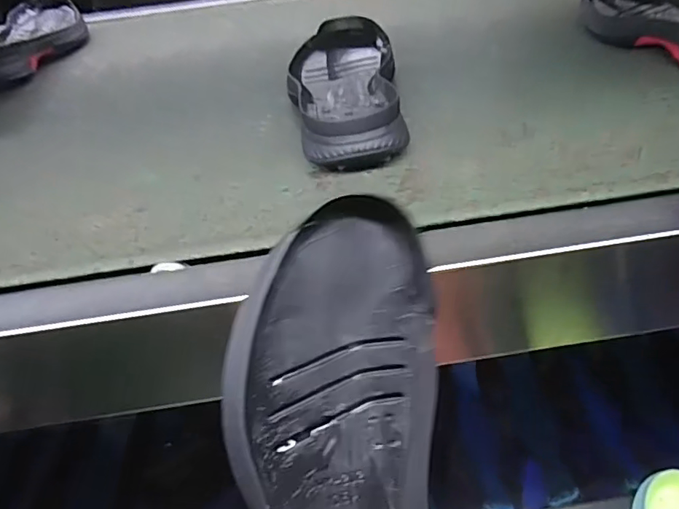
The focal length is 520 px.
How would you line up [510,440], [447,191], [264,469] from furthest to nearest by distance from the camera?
[510,440]
[447,191]
[264,469]

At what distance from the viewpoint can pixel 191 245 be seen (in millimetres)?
402

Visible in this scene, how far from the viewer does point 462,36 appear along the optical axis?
67.5 cm

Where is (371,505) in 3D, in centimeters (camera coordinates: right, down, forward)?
(1.7, 13.2, 25.6)

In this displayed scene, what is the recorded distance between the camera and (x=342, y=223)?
29.3 centimetres

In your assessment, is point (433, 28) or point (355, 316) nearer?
point (355, 316)

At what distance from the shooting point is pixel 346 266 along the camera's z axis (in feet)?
0.952

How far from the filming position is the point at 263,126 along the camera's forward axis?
55.2 centimetres

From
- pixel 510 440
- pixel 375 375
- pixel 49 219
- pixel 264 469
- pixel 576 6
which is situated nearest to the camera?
pixel 264 469

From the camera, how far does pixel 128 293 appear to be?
0.362 metres

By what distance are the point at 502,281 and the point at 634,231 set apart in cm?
42.3

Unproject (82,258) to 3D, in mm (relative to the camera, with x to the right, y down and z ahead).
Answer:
(-186, 6, 411)

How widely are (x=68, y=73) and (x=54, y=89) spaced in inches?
1.81

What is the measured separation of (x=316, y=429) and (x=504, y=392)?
1.935 feet

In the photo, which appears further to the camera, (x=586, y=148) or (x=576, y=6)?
(x=576, y=6)

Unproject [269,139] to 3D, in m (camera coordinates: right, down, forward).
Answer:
(-0.063, -0.107, 0.527)

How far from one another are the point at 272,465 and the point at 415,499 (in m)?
0.079

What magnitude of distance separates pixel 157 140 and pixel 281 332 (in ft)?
1.175

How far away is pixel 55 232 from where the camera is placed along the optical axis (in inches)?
17.38

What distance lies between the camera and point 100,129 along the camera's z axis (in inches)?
23.81

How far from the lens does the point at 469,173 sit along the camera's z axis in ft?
1.403

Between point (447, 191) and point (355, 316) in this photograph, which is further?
point (447, 191)

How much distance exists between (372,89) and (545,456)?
57.9cm
